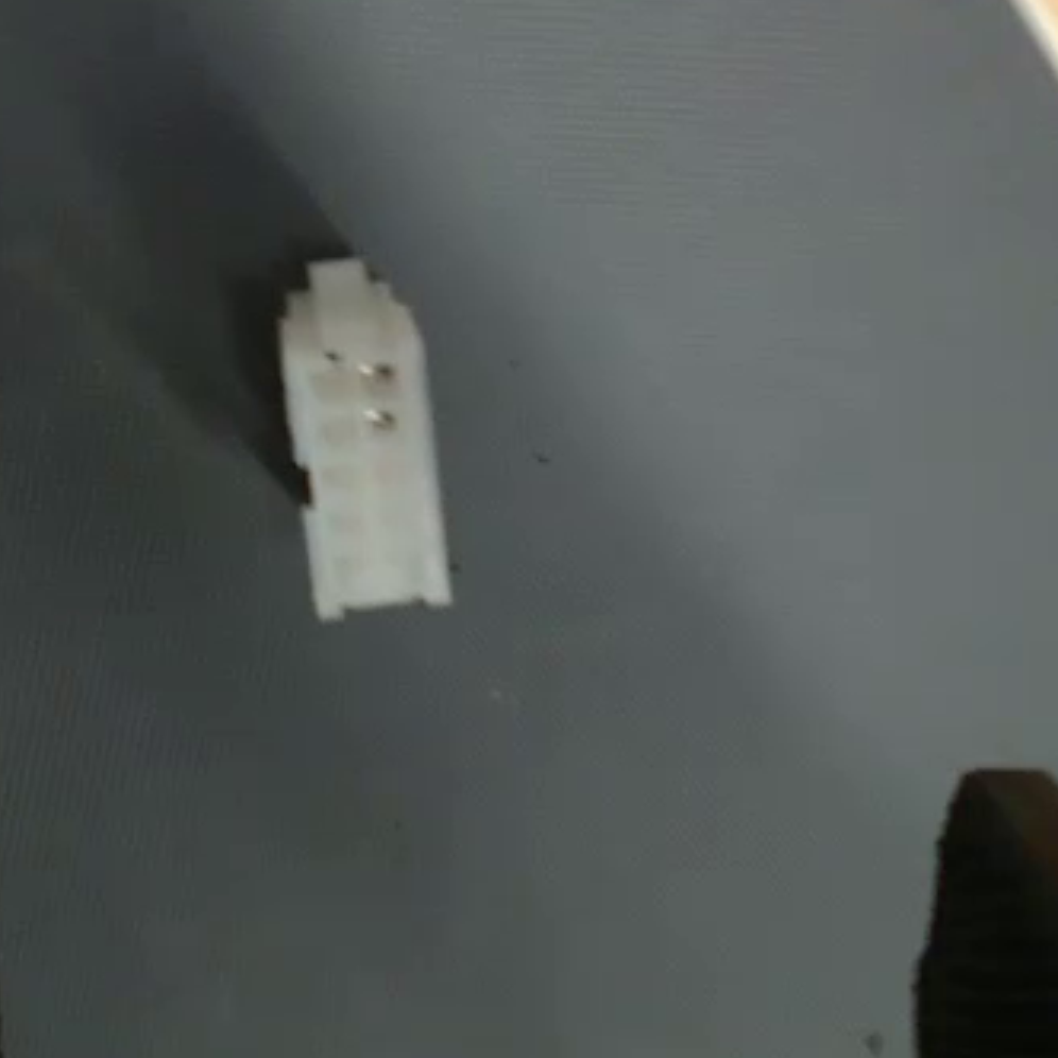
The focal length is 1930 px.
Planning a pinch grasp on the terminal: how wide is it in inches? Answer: 0.5in.
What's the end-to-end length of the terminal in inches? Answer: 1.3in.
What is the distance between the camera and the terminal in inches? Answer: 6.6in.
